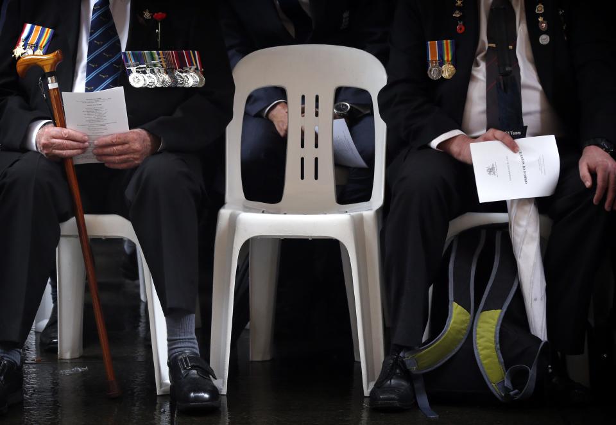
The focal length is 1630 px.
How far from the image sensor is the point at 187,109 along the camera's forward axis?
5.00 meters

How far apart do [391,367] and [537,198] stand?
0.71 m

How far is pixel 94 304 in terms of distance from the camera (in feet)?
15.2

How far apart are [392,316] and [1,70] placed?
1456 millimetres

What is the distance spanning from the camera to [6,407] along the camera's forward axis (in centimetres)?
417

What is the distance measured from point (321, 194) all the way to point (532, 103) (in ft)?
2.67

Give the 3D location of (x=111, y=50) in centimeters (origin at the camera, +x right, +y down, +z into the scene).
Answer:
(-61, -50, 506)

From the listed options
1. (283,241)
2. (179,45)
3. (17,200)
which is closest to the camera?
(17,200)

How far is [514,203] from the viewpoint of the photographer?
14.6 feet

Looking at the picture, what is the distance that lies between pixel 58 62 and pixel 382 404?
52.0 inches

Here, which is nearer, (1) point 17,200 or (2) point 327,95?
(1) point 17,200

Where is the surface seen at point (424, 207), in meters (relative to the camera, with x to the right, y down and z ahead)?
(0.32, -0.01, 4.45)

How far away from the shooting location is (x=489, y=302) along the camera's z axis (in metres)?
4.44

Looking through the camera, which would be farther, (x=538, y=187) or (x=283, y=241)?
(x=283, y=241)

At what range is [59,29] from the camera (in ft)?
16.5

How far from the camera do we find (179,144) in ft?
15.9

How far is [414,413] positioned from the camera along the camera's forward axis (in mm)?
4238

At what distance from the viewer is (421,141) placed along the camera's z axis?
4.85m

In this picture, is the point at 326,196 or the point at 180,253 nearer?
the point at 180,253

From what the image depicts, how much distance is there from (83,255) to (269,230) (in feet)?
2.23

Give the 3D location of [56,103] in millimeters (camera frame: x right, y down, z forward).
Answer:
(-701, -304, 4559)

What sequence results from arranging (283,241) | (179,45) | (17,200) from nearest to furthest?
(17,200) < (179,45) < (283,241)

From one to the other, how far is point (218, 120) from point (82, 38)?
502 millimetres
